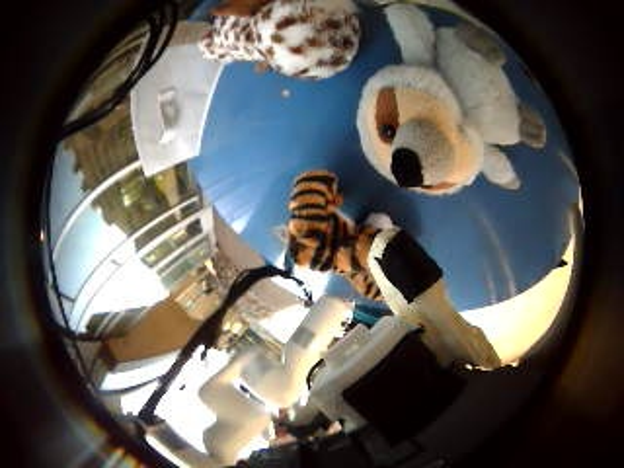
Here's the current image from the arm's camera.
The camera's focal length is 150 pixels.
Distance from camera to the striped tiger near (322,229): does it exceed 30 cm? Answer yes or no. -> No
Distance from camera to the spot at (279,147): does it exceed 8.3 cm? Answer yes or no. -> Yes
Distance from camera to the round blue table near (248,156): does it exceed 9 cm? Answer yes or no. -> Yes
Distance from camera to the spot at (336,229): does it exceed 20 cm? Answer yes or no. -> No
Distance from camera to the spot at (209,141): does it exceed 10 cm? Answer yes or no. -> Yes
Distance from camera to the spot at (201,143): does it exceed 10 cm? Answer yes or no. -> Yes
